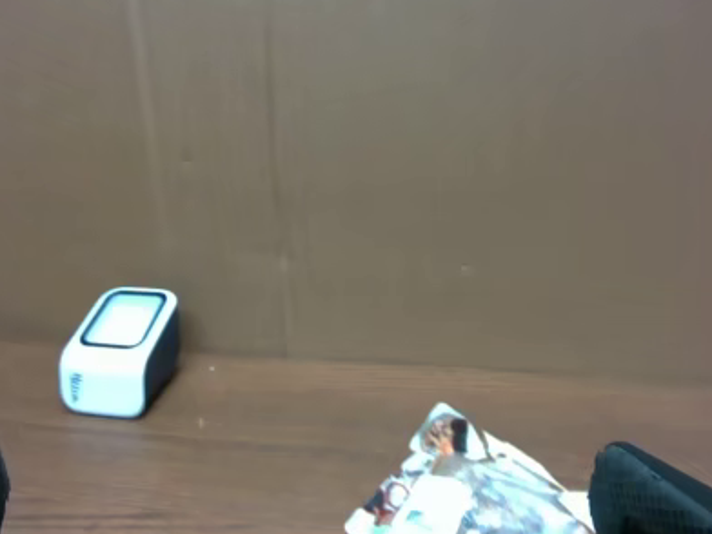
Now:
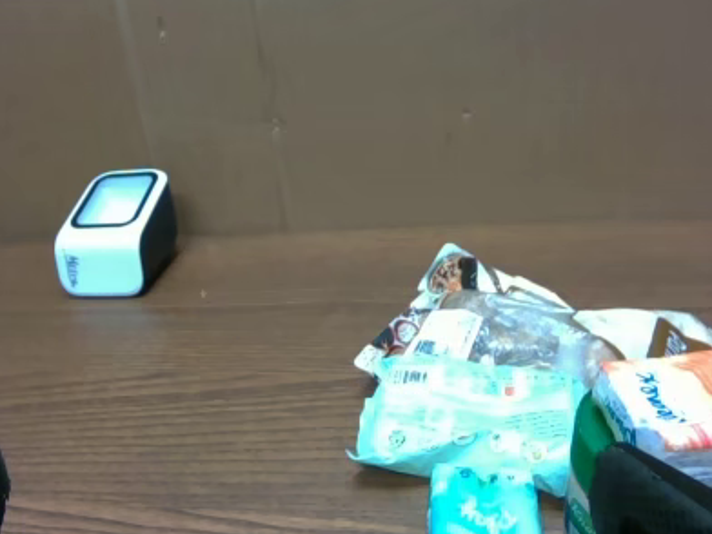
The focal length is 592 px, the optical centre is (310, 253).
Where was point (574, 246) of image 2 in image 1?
[563, 404]
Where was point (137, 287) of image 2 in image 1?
[136, 411]
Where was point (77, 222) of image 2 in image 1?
[85, 339]
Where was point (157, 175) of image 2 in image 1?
[167, 296]
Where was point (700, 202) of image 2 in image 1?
[684, 368]
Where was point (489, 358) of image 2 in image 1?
out of view
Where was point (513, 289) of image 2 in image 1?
[501, 456]
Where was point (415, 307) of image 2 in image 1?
[406, 469]
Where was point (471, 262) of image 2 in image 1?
[462, 423]
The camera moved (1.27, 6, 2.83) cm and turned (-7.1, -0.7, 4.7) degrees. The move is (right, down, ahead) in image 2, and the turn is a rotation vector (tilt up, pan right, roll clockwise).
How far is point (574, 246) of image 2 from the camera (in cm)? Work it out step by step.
In image 1: (563, 404)
Lens distortion: small
Without the rotation = (563, 404) rotated by (7.1, 0.7, -4.7) degrees = (574, 308)
Disparity in y = 308 − 246 = 62 px
Pixels from centre = 308 − 253 = 55 px
Depth = (focal length × move down − pixels from centre × move ahead) ÷ disparity = (592 × 6 − 55 × 2.83) ÷ 62 = (3552 − 155.65) ÷ 62 = 3396.35 ÷ 62 = 54.8 cm
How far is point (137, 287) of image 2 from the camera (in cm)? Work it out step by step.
In image 1: (136, 411)
Lens distortion: small
Without the rotation = (136, 411) rotated by (7.1, 0.7, -4.7) degrees = (158, 347)
Disparity in y = 347 − 287 = 60 px
Pixels from centre = 347 − 253 = 94 px
Depth = (focal length × move down − pixels from centre × move ahead) ÷ disparity = (592 × 6 − 94 × 2.83) ÷ 60 = (3552 − 266.02) ÷ 60 = 3285.98 ÷ 60 = 54.8 cm
